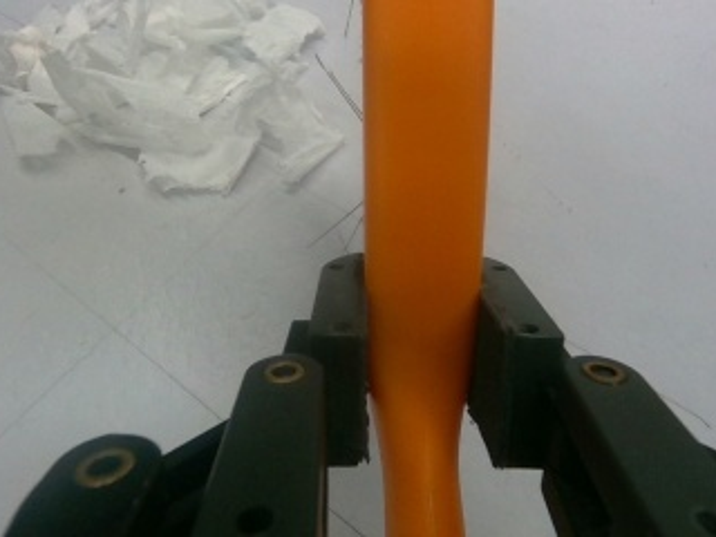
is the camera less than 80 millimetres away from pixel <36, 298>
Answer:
no
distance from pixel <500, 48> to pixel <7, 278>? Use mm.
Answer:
Around 253 millimetres, point to point.
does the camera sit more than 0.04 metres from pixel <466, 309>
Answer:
yes
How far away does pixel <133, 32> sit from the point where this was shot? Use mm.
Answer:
It's 265 millimetres away.
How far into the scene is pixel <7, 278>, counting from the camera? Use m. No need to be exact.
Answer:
0.19 metres from the camera.
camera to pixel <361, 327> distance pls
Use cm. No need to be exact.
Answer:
8 centimetres or so.
